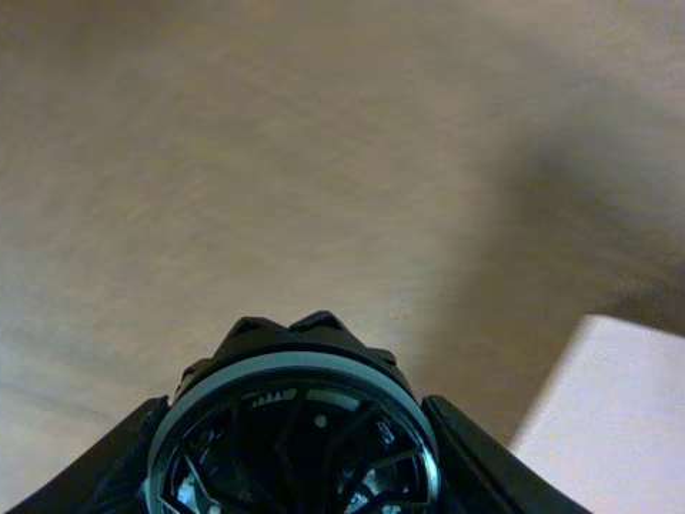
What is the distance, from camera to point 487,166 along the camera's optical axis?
0.823 ft

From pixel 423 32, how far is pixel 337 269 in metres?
0.13

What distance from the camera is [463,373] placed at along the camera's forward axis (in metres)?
0.26

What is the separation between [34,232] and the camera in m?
0.20

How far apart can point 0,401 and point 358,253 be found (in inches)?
7.42

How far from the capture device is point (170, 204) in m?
0.22

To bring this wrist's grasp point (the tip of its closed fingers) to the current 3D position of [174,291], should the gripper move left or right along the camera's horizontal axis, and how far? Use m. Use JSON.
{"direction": "left", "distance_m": 0.072}

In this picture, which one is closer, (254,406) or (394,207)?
(254,406)

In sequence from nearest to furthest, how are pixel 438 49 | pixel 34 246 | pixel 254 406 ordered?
pixel 254 406, pixel 34 246, pixel 438 49

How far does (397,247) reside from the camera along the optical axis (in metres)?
0.24

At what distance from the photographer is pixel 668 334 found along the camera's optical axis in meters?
0.29

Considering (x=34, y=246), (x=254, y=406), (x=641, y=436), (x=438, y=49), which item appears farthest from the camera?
(x=641, y=436)

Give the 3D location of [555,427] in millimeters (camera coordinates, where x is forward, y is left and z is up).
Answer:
(275, -121, -97)

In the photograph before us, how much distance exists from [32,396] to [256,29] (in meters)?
0.21

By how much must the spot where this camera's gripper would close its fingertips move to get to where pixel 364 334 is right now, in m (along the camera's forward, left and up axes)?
(0.149, -0.021, -0.007)

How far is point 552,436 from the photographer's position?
27.5cm

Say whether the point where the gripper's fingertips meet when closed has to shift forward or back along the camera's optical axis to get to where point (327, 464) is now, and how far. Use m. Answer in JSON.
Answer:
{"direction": "back", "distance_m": 0.017}

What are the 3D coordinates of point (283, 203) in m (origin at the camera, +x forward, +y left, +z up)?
(0.228, 0.030, 0.026)

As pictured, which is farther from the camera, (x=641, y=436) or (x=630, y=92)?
(x=641, y=436)

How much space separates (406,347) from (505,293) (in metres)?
0.06

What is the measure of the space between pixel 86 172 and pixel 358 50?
14.4 centimetres

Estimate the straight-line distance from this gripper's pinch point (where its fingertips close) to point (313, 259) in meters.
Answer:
0.14

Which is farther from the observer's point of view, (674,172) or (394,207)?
(674,172)

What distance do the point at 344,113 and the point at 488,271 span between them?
0.11m

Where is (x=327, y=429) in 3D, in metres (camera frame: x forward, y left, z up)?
(0.079, 0.003, -0.029)

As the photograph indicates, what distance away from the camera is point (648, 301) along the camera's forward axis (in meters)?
0.28

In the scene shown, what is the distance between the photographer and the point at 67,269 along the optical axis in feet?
0.68
